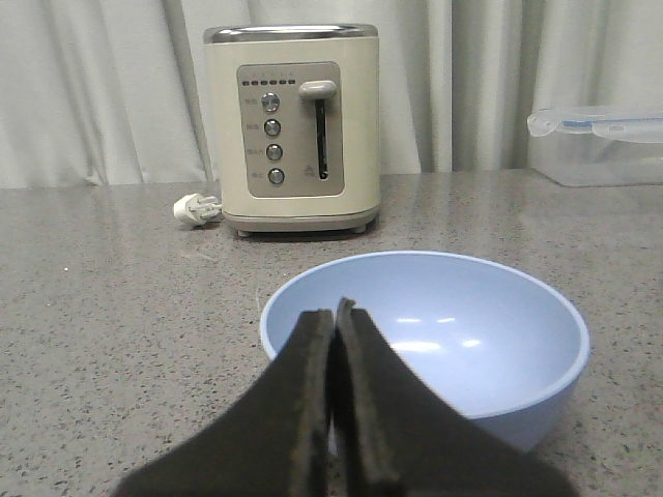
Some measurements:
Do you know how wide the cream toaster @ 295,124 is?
It measures about 0.14 m.
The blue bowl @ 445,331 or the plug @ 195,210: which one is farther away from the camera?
The plug is more distant.
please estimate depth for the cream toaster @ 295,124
The depth is 0.42 m.
